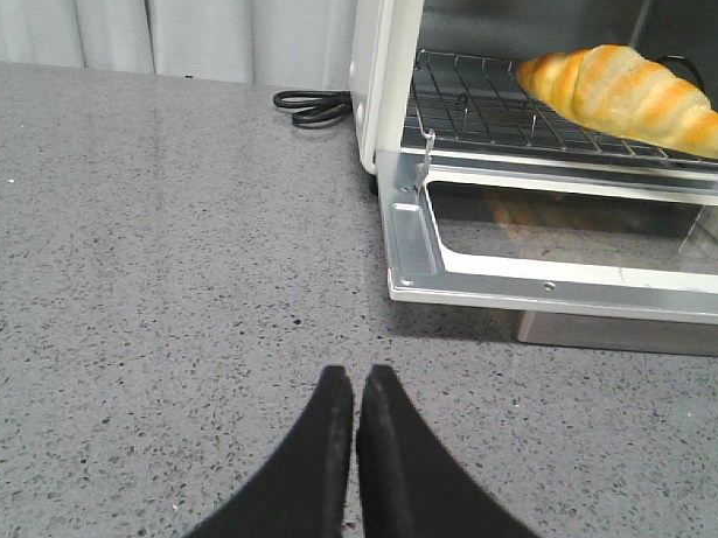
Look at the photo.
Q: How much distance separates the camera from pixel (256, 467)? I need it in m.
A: 0.236
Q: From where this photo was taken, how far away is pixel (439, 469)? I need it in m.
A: 0.078
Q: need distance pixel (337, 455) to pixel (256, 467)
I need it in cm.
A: 16.8
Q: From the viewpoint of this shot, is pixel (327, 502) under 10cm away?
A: Yes.
